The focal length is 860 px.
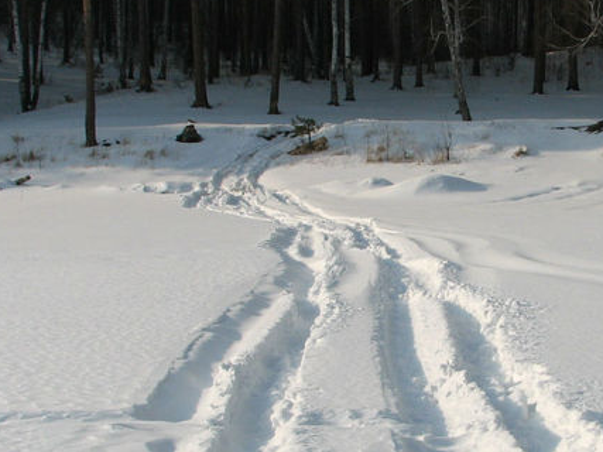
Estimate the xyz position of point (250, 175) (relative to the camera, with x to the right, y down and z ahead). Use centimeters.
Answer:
(-98, -98, 1775)

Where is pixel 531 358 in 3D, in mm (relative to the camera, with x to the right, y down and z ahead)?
(1246, 714, 4535)

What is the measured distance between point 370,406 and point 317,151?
15899 mm

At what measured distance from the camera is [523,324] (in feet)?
17.5

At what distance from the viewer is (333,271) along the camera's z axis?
7.75 metres

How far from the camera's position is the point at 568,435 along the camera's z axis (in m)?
3.48

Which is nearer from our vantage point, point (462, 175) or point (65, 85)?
point (462, 175)

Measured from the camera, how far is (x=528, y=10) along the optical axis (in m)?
41.8

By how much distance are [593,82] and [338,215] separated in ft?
84.7

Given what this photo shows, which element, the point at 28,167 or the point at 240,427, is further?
the point at 28,167

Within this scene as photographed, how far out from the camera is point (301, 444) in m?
3.53

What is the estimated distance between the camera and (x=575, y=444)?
3377 millimetres

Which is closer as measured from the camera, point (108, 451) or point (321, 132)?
point (108, 451)

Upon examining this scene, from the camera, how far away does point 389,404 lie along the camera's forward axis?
401 centimetres

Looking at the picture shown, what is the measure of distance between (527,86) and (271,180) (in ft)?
61.3

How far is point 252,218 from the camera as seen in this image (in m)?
12.2

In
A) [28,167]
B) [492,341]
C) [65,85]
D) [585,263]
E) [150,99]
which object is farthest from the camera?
[65,85]

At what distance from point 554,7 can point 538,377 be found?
108 ft

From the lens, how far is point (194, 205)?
14.2m

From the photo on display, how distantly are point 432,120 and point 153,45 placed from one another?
24.7 meters

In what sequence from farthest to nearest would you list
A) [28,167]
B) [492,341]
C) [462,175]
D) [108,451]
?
[28,167] → [462,175] → [492,341] → [108,451]

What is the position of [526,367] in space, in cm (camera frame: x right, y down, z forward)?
(117, 74, 437)

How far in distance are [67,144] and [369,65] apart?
19633 mm
